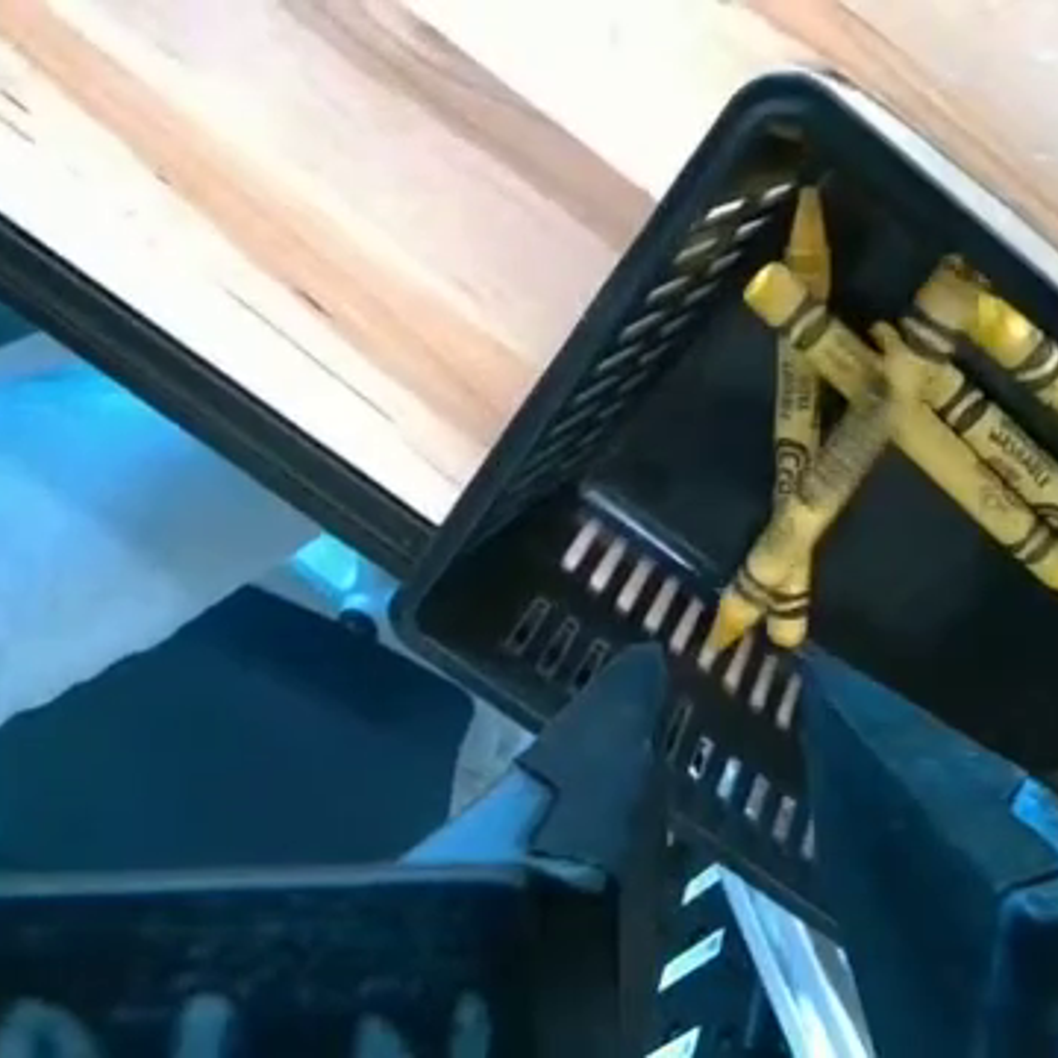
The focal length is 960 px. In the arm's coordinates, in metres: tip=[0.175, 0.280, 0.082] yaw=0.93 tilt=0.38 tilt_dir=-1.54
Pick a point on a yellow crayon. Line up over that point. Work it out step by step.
Yellow crayon: pixel (783, 442)
Spot straight below the gripper: (856, 405)
Error right in the picture ~ -0.013 m
Error up in the picture ~ -0.011 m
Picture right, in the arm's axes = (cos(yaw), sin(yaw)) = (cos(0.93), sin(0.93)) = (0.598, 0.802)
Picture up, in the arm's axes = (-sin(yaw), cos(yaw)) = (-0.802, 0.598)
Move = error right * picture right + error up * picture up = -0.013 * (0.598, 0.802) + (-0.011) * (-0.802, 0.598) = (0.001, -0.017) m
Target = tip + move = (0.175, 0.280) + (0.001, -0.017) = (0.176, 0.263) m
Distance to move = sqrt(0.001**2 + (-0.017)**2) = 0.017 m
Lined up to begin with (within 0.02 m)? 0.017 < 0.02, so yes
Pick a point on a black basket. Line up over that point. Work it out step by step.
Black basket: pixel (944, 559)
Spot straight below the gripper: (856, 405)
Error right in the picture ~ 0.020 m
Error up in the picture ~ -0.036 m
Picture right, in the arm's axes = (cos(yaw), sin(yaw)) = (cos(0.93), sin(0.93)) = (0.598, 0.802)
Picture up, in the arm's axes = (-sin(yaw), cos(yaw)) = (-0.802, 0.598)
Move = error right * picture right + error up * picture up = 0.020 * (0.598, 0.802) + (-0.036) * (-0.802, 0.598) = (0.041, -0.005) m
Target = tip + move = (0.175, 0.280) + (0.041, -0.005) = (0.216, 0.275) m
Distance to move = sqrt(0.041**2 + (-0.005)**2) = 0.041 m
Lined up to begin with (within 0.02 m)? 0.041 >= 0.02, so no
